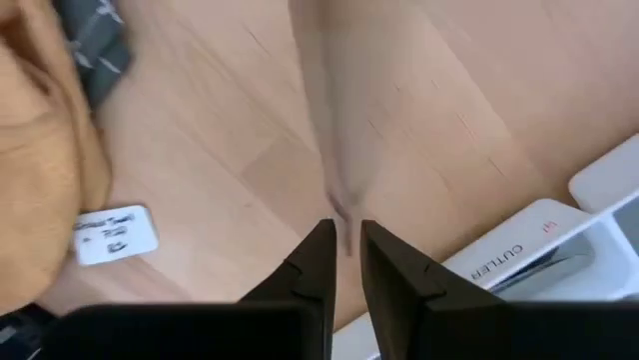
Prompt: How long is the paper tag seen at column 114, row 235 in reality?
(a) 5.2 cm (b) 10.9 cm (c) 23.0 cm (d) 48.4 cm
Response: a

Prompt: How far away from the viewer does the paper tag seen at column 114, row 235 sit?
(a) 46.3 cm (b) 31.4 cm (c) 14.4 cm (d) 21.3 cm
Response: d

